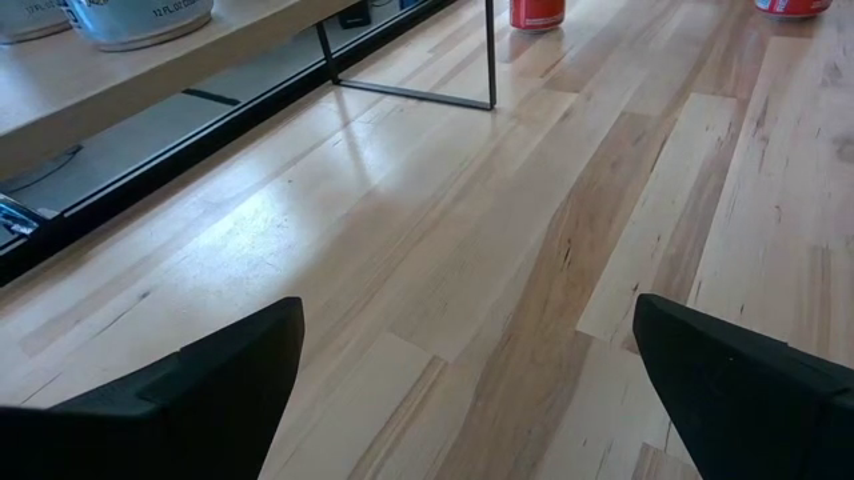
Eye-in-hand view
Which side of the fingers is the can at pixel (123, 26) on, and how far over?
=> 0.133 m left, roughly.
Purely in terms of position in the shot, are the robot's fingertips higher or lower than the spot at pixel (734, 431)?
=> The robot's fingertips are higher in the shot.
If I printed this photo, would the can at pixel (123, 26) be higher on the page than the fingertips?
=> Yes.
